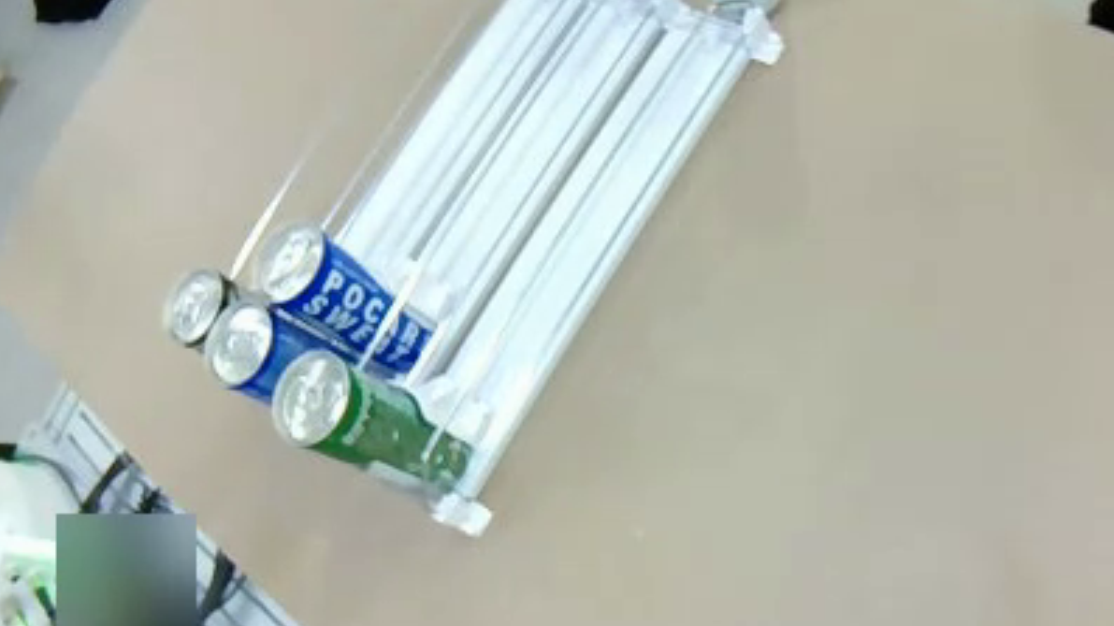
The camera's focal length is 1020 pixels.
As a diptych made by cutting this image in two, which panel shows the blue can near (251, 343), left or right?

left

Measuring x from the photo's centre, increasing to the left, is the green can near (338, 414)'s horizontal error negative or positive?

positive

